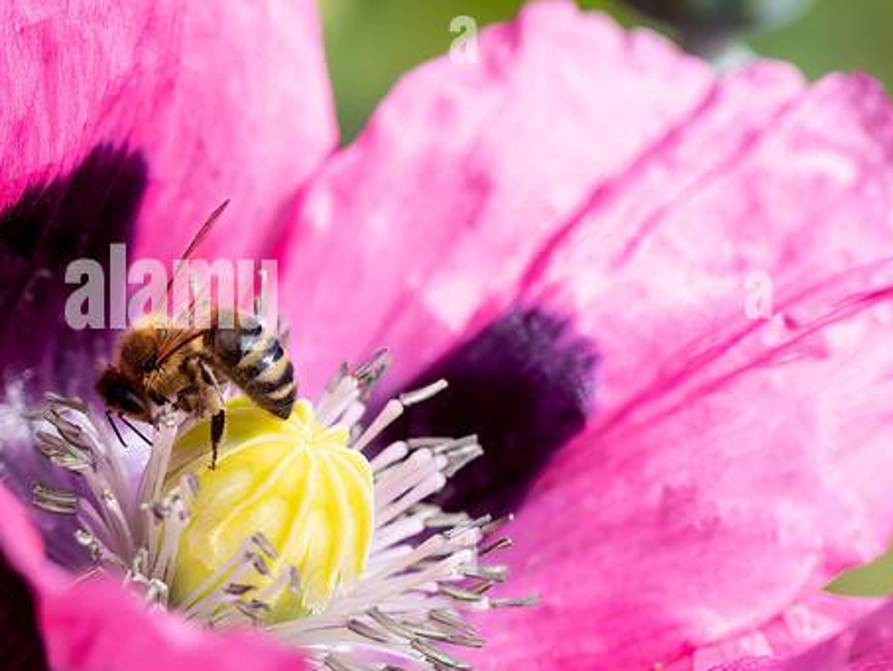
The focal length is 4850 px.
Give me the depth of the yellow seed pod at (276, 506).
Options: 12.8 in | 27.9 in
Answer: 12.8 in
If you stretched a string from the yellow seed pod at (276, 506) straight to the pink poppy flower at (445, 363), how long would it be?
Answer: 0.8 in.
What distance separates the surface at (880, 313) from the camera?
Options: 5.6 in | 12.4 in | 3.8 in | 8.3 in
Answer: 12.4 in
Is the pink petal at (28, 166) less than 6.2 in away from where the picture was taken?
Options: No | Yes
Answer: No
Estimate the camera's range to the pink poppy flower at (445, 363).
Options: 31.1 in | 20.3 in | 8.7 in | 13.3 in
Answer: 13.3 in
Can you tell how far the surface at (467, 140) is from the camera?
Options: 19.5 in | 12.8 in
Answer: 12.8 in
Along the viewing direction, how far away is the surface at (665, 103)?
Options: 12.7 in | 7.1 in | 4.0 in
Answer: 12.7 in
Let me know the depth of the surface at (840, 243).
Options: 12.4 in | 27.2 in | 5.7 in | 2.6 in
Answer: 12.4 in
